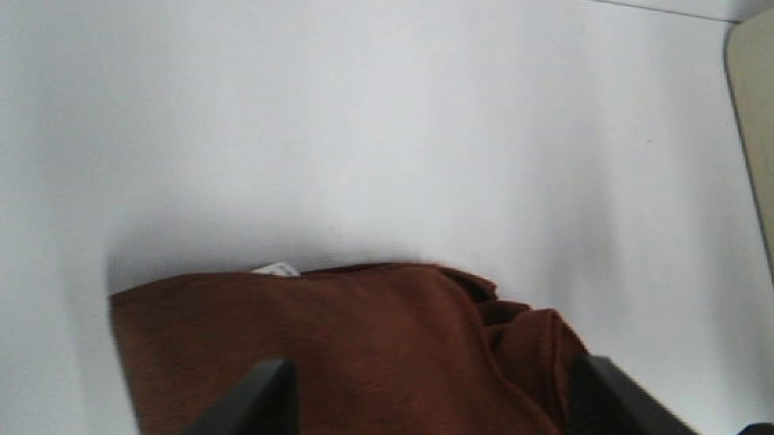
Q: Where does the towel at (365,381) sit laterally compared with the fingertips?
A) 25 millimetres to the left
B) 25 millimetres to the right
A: A
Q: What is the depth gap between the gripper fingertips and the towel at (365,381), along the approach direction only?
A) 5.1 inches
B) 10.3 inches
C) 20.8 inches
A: A
